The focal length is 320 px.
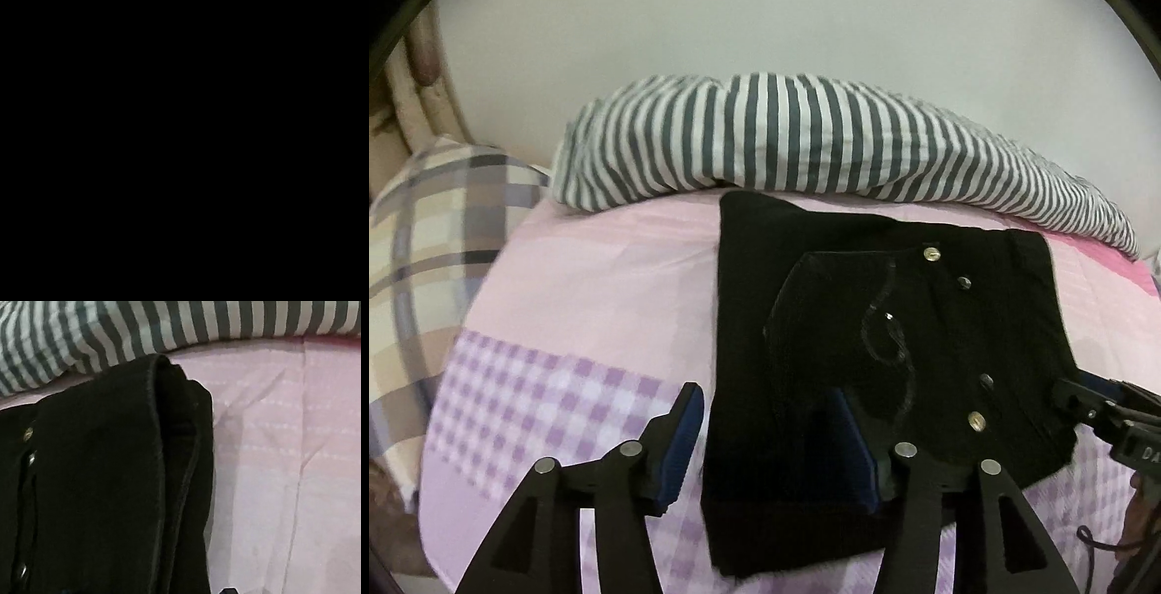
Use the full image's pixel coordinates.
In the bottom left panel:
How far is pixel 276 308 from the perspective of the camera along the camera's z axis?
21.4 cm

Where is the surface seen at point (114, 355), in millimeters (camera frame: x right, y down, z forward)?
(-54, -81, 262)

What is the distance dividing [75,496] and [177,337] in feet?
0.531

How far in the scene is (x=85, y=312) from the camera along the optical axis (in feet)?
0.753

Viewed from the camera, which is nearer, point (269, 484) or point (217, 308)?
point (269, 484)

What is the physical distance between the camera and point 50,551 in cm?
13.2

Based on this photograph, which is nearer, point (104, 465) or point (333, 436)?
point (104, 465)

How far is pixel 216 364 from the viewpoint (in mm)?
245

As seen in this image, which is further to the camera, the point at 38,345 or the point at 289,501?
the point at 38,345

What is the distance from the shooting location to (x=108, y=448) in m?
0.137

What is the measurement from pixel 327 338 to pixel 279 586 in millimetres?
205

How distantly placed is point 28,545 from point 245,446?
13.5 centimetres

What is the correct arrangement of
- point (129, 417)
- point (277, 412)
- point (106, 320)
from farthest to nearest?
point (106, 320) → point (277, 412) → point (129, 417)

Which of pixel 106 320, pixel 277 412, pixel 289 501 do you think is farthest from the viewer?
pixel 106 320

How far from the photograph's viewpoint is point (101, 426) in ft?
0.464

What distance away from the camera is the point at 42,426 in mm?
174

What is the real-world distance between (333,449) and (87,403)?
5.43 inches

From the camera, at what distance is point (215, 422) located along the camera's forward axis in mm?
208

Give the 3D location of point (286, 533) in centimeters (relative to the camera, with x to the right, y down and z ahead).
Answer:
(5.4, 4.1, 14.7)

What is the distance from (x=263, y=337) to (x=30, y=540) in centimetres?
22.6

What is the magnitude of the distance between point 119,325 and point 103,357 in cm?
3.8

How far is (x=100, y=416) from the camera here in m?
0.144

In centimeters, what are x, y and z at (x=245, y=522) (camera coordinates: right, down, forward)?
(3.4, 3.8, 15.7)
